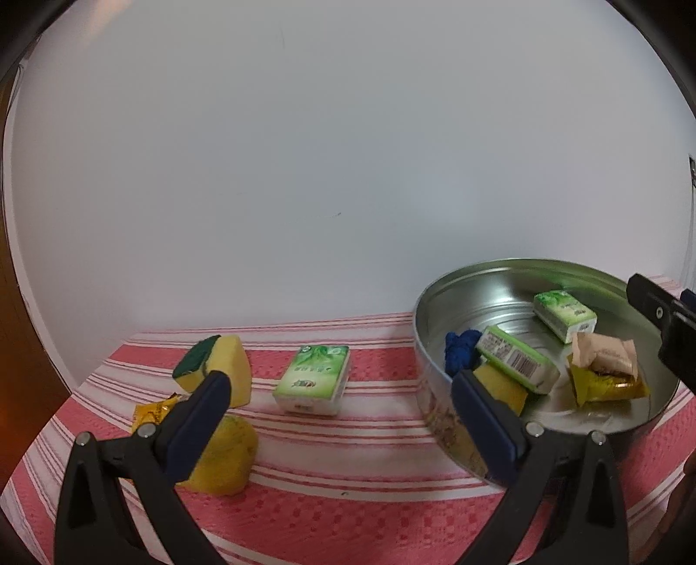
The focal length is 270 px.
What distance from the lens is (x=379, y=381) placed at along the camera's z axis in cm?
24.3

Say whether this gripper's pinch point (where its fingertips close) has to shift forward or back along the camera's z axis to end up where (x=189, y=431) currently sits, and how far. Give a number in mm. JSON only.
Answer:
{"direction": "back", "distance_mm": 61}

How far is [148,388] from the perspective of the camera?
0.277m

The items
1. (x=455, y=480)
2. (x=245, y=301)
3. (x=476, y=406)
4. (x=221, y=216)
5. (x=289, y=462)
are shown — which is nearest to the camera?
(x=476, y=406)

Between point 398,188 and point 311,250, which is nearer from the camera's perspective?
point 398,188

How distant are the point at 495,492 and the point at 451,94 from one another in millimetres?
382

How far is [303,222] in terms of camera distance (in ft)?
1.073

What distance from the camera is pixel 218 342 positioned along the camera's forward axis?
0.247 metres

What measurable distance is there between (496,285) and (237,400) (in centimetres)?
30.8

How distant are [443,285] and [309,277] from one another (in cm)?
17.8

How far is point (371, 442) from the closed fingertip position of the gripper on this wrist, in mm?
94

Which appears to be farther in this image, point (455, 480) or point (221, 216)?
point (221, 216)

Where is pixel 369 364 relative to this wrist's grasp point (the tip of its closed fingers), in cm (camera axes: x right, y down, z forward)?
(2.9, 3.2, 13.9)

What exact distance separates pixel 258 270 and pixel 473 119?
350mm

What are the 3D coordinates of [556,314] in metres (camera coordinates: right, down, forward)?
(0.231, 0.016, 0.219)

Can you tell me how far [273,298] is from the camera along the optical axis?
38.3cm

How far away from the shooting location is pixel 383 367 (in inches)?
10.31

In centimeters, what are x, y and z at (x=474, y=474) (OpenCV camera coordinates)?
(8.8, 11.5, 13.2)

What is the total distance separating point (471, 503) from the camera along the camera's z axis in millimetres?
116

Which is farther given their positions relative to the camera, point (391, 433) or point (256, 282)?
point (256, 282)

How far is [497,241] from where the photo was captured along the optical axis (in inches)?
11.77

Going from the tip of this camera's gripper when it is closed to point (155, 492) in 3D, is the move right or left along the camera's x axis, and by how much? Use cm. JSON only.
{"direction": "left", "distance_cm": 4.4}

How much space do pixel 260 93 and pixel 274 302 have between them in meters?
0.297

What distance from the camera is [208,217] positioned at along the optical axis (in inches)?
13.43

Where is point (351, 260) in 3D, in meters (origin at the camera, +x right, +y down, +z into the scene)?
(0.014, -0.050, 0.340)

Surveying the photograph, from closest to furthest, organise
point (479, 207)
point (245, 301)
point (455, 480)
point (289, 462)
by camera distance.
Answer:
point (455, 480) → point (289, 462) → point (479, 207) → point (245, 301)

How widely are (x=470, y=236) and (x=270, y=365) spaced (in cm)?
28.9
